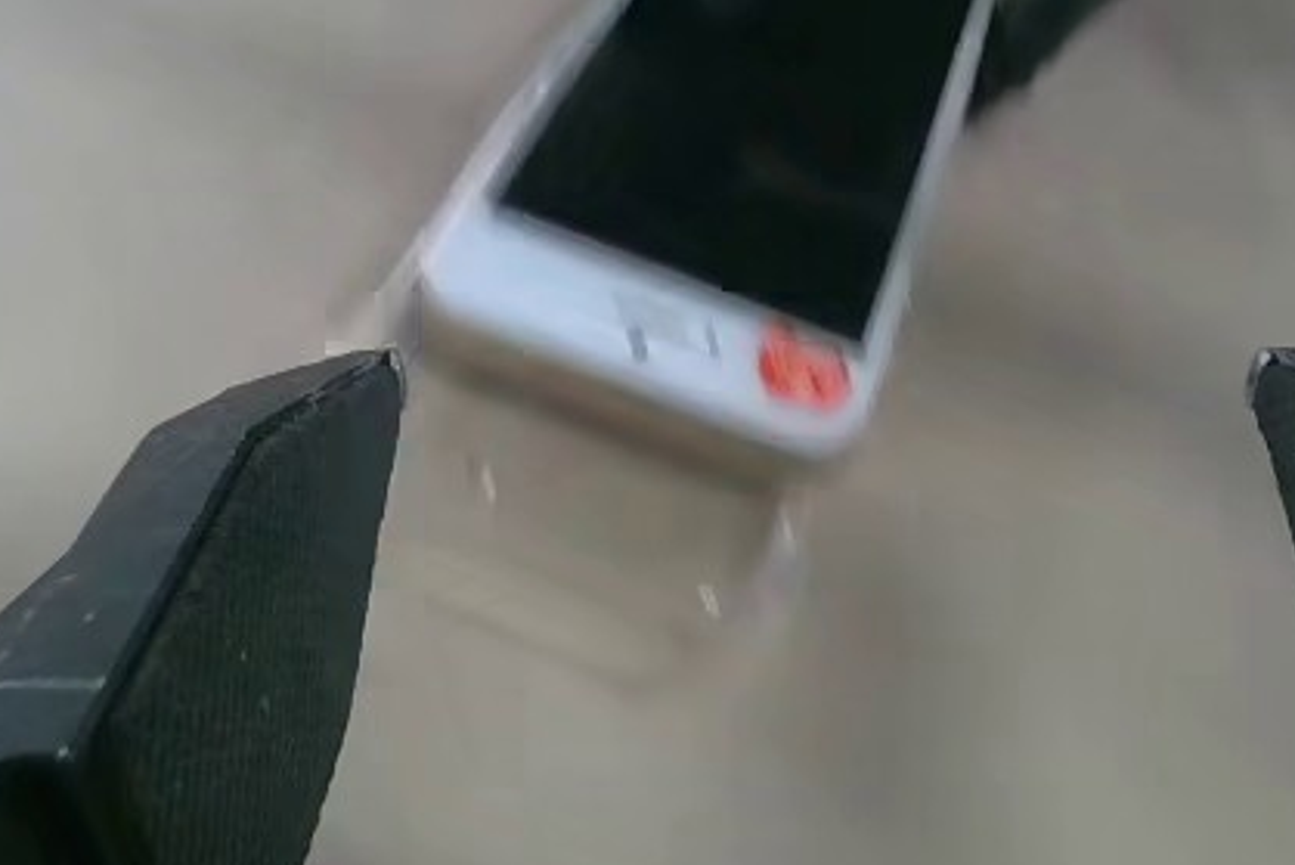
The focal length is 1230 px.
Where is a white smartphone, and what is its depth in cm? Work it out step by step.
Pixel: (676, 240)
Opposite edges: (532, 78), (931, 211)
Apparent size = sqrt((931 - 532)**2 + (211 - 78)**2) = 421 px
Actual size ~ 5.9 cm
Distance = focal length * actual size / apparent size = 1230 * 5.9 / 421 = 17.2 cm
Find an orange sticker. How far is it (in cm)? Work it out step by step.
Pixel: (807, 373)
Opposite edges: (761, 357), (849, 387)
Apparent size = sqrt((849 - 761)**2 + (387 - 357)**2) = 93 px
Actual size ~ 1.1 cm
Distance = focal length * actual size / apparent size = 1230 * 1.1 / 93 = 14.5 cm
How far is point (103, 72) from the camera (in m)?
0.166
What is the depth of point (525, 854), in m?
0.114
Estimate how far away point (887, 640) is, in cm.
13.8
